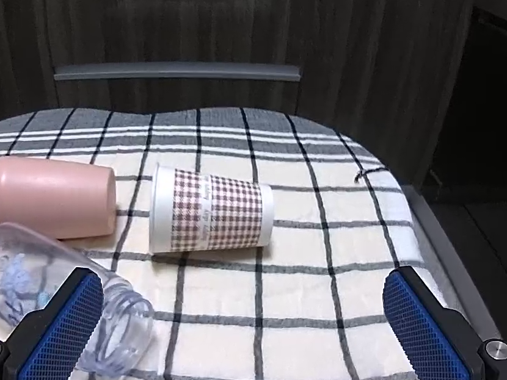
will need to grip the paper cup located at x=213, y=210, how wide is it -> I'd put it at 6.0cm.
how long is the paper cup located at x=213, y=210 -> It's about 9.5cm long.
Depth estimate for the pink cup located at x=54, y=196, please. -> I'd estimate 27.4cm.
